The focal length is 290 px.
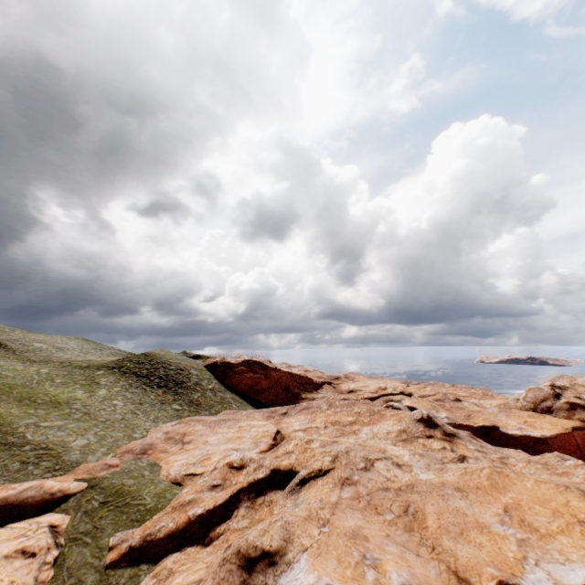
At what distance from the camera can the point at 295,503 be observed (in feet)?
68.2

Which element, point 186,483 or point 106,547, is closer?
point 106,547

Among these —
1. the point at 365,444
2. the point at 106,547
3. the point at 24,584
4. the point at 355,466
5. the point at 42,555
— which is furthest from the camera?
the point at 365,444

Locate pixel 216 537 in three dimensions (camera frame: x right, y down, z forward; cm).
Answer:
(-498, 1602, 1909)

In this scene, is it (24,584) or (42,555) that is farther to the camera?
(42,555)

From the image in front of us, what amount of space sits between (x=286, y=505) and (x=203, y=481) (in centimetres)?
727

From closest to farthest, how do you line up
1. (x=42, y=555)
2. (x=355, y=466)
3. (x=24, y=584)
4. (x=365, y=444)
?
(x=24, y=584) → (x=42, y=555) → (x=355, y=466) → (x=365, y=444)

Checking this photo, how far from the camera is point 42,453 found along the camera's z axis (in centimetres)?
2480

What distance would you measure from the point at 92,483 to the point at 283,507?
14.7 metres

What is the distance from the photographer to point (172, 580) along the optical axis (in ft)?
51.6

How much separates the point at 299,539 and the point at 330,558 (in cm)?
188

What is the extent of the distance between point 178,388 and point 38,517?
27.6 metres

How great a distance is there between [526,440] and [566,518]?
27.2 meters

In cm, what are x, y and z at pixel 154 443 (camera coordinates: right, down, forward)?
(-1408, 1538, 2973)

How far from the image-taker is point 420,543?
16.9 meters

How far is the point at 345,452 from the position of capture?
82.8 feet

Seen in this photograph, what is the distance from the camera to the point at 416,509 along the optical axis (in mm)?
19812

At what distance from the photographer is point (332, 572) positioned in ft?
43.7

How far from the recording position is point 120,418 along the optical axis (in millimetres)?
35062

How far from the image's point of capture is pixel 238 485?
2219 cm

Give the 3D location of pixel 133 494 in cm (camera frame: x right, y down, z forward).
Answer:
(-1200, 1525, 2212)

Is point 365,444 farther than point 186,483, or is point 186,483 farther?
point 365,444

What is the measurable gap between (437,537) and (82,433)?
31.7m
